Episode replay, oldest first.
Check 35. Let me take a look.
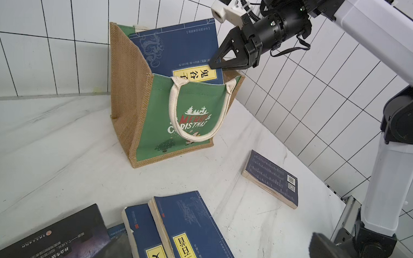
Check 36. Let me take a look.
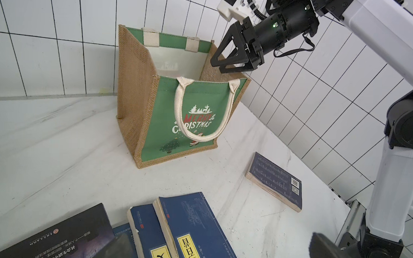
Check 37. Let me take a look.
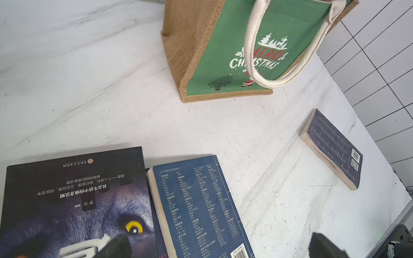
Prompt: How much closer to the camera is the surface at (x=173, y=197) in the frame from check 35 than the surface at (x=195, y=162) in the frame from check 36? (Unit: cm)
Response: 13.1

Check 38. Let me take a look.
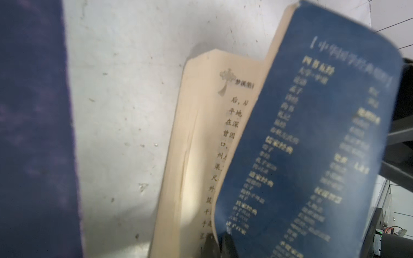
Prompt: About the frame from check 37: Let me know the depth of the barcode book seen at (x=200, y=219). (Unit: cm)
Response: 25.3

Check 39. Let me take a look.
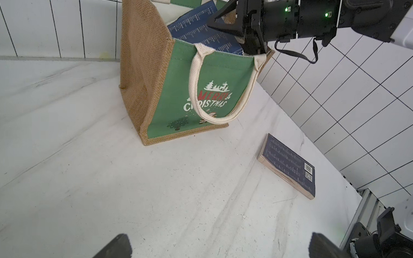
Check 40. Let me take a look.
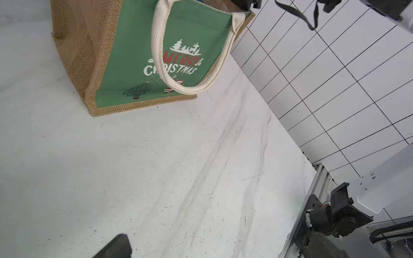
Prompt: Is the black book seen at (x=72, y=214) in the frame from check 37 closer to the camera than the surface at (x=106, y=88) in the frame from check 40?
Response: yes

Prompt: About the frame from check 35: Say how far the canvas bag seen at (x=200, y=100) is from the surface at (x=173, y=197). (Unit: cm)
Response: 20.0

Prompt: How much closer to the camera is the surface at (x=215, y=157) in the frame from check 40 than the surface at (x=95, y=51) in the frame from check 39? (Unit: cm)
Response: 10.9

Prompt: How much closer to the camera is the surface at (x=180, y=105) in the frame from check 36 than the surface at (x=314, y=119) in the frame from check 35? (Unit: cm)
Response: 38.7

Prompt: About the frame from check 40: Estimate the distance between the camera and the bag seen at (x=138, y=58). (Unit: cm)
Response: 27.9

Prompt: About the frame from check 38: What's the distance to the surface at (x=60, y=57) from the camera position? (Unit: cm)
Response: 6.2

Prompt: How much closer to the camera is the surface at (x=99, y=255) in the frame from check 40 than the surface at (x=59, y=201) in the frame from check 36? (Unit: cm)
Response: 26.0

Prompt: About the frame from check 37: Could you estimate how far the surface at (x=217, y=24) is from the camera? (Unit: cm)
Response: 24.5

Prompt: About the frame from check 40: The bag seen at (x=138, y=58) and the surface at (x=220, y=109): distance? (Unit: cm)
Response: 30.2

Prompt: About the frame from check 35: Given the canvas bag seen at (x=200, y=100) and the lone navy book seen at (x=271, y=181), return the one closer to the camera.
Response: canvas bag

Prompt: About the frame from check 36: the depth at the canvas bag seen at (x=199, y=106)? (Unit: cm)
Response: 40.5

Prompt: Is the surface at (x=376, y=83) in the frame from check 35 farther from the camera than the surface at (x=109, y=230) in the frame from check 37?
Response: yes

